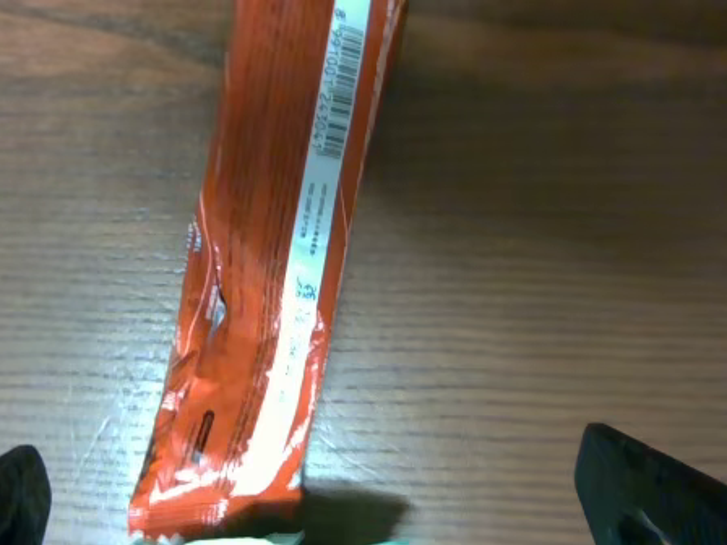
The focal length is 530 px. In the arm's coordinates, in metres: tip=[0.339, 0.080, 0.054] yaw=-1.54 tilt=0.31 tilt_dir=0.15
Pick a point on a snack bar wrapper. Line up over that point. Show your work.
Snack bar wrapper: pixel (310, 47)
Where the gripper would land: (309, 380)
Gap right in the image ~ 0.000 m
Gap up in the image ~ 0.095 m
Image right, in the arm's axes = (cos(yaw), sin(yaw)) = (cos(-1.54), sin(-1.54)) = (0.031, -1.000)
Image up, in the arm's axes = (-sin(yaw), cos(yaw)) = (1.000, 0.031)
Move = gap right * image right + gap up * image up = 0.000 * (0.031, -1.000) + 0.095 * (1.000, 0.031) = (0.095, 0.003) m
Goal = tip + move = (0.339, 0.080) + (0.095, 0.003) = (0.434, 0.083) m
Distance to move = sqrt(0.095**2 + 0.003**2) = 0.095 m
Lined up already (within 0.02 m)? 0.095 >= 0.02, so no
